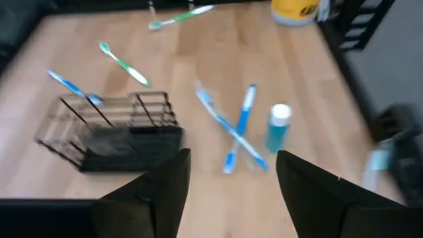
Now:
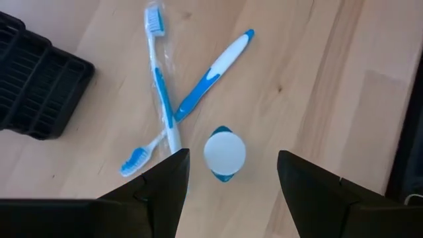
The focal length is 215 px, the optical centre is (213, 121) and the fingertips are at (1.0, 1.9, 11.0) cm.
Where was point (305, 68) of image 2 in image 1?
[289, 90]
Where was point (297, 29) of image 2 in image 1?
[274, 76]
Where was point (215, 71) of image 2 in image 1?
[247, 106]
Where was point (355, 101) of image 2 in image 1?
[322, 95]
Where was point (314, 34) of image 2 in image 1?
[283, 75]
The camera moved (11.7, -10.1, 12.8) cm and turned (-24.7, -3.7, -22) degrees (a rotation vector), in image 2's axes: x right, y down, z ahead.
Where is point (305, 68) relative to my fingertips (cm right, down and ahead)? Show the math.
In image 1: (289, 90)
Lens distortion: small
Corrected for the turn = (289, 90) rotated by (24.7, 3.7, 22) degrees = (344, 25)
Parallax in y = 25 - 68 = -43 px
Pixels from centre = 25 - 121 = -96 px
Depth = (focal length * move down - pixels from centre * move ahead) / parallax = (215 * (-10.1) - (-96) * 12.8) / (-43) = (-2171.5 - (-1228.8)) / (-43) = -942.7 / (-43) = 21.9 cm
Right of the camera = (x - centre x) * depth / focal length = (305 - 213) * 21.9 / 215 = 9.4 cm
Down from the camera = (y - centre y) * depth / focal length = (68 - 121) * 21.9 / 215 = -5.4 cm
From the fingertips = (right, down, depth) - fingertips = (9.4, -5.4, 21.9) - (1.0, 1.9, 11.0) = (8.4, -7.3, 10.9) cm
If I closed now, would that point be between the fingertips? no
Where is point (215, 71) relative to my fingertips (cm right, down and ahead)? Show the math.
In image 1: (247, 106)
Lens distortion: small
Corrected for the turn = (247, 106) rotated by (24.7, 3.7, 22) degrees = (289, 25)
Parallax in x = 289 - 215 = 74 px
Pixels from centre = 289 - 213 = 76 px
Depth = (focal length * move right - pixels from centre * move ahead) / parallax = (215 * 11.7 - 76 * 12.8) / 74 = (2515.5 - 972.8) / 74 = 1542.7 / 74 = 20.8 cm
Right of the camera = (x - centre x) * depth / focal length = (215 - 213) * 20.8 / 215 = 0.2 cm
Down from the camera = (y - centre y) * depth / focal length = (71 - 121) * 20.8 / 215 = -4.8 cm
From the fingertips = (right, down, depth) - fingertips = (0.2, -4.8, 20.8) - (1.0, 1.9, 11.0) = (-0.8, -6.7, 9.8) cm
If I closed now, would that point be between the fingertips? no
